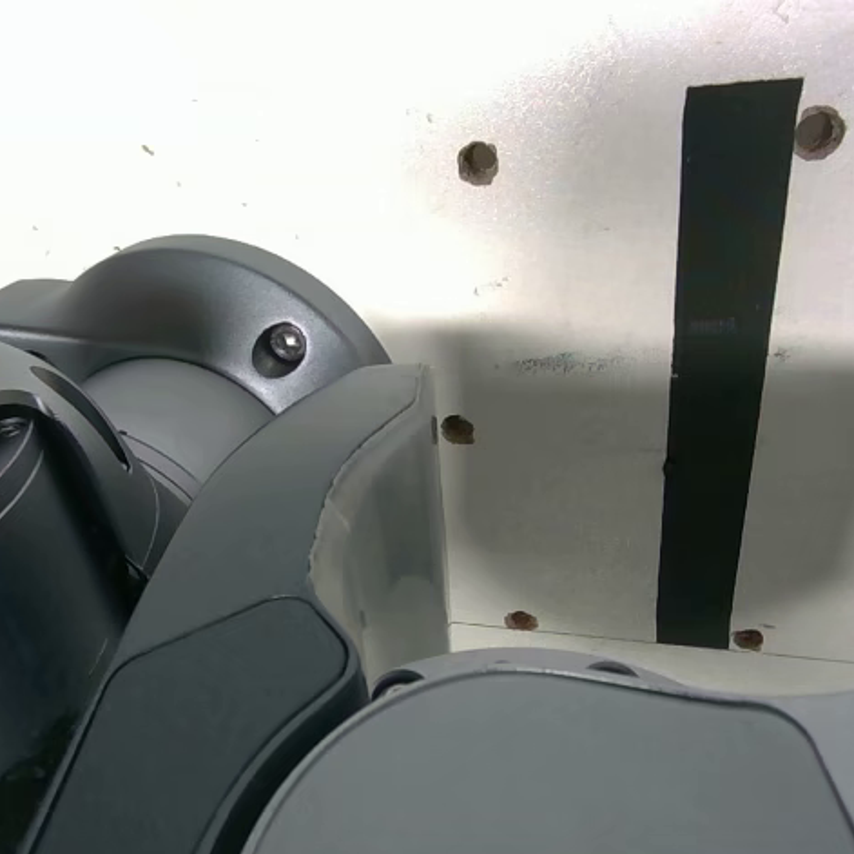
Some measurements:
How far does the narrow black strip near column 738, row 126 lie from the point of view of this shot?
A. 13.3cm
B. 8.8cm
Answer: A. 13.3cm
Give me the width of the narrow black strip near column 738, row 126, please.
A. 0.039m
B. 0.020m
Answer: B. 0.020m
